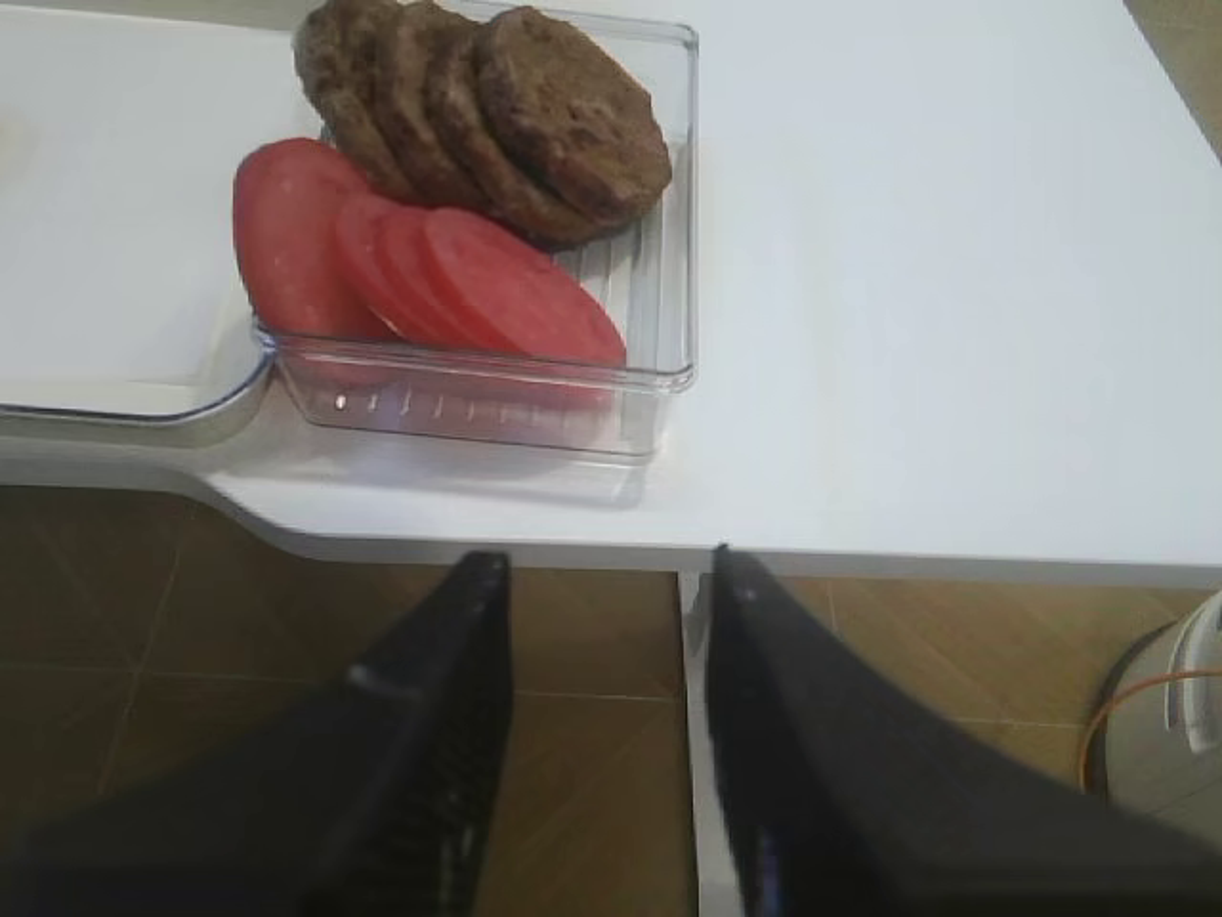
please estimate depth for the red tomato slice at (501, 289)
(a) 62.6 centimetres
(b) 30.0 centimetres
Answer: b
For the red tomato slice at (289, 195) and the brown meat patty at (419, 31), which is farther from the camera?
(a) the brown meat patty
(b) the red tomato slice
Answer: a
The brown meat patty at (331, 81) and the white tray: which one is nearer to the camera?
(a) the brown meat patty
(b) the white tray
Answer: a
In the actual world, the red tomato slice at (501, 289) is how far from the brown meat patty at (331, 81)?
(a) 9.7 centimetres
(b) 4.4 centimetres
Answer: a
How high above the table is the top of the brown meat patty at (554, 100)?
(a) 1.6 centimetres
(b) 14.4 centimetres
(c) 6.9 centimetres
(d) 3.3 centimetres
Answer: c
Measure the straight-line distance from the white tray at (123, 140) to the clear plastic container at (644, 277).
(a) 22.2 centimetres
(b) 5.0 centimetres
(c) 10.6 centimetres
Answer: a
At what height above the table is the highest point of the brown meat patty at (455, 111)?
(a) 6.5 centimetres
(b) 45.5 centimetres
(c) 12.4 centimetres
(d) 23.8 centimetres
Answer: a
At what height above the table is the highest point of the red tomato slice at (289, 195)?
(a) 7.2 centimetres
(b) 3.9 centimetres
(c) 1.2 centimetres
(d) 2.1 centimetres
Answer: a
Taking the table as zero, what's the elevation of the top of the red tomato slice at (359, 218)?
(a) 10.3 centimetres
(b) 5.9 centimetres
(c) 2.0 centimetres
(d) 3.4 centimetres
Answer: b
